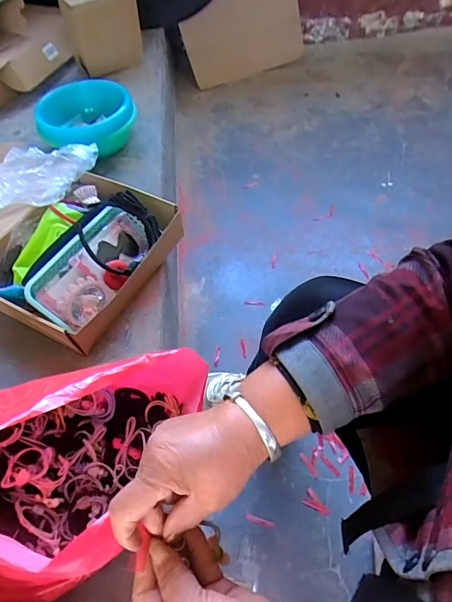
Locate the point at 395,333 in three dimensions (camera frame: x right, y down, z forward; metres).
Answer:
(0.132, 0.025, 0.318)

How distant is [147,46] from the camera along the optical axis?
148.5 cm

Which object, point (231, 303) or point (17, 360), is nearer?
point (17, 360)

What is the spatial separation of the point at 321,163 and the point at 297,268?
0.449m

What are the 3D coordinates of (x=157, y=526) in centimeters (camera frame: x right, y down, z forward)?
(-5.1, 16.9, 30.5)

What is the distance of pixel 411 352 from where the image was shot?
317 millimetres

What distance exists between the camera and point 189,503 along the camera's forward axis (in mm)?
287

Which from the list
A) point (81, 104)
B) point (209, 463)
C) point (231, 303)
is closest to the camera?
point (209, 463)

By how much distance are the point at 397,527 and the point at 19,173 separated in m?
0.921

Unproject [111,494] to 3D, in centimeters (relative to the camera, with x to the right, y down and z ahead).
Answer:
(-14.4, 24.4, 51.7)

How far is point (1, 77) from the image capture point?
1273 millimetres

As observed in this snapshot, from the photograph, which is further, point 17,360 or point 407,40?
point 407,40

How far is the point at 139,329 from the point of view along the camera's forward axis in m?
0.762

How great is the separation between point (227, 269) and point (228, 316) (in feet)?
0.504

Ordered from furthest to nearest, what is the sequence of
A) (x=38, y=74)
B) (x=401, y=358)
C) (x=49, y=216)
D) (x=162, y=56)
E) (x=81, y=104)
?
(x=162, y=56), (x=38, y=74), (x=81, y=104), (x=49, y=216), (x=401, y=358)

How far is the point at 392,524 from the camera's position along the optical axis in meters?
0.317

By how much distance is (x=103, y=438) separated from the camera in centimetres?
53.4

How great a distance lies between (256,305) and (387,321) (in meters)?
0.679

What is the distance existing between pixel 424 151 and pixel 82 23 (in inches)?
42.54

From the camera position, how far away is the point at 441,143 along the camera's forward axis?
4.193 ft

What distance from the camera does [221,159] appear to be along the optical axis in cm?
140.3

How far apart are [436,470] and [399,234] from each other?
2.980 ft

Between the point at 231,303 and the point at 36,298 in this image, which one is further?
the point at 231,303
